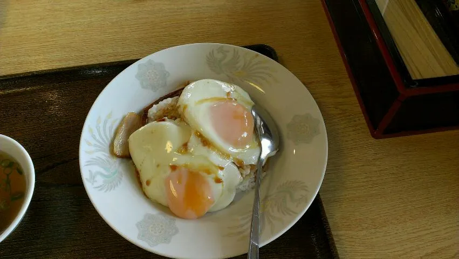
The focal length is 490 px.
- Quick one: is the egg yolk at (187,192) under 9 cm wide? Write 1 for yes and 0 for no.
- 1
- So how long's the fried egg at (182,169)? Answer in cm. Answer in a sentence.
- It's 10.5 cm long.
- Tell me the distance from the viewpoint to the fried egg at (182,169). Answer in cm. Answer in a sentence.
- The camera is 42.4 cm from the fried egg at (182,169).
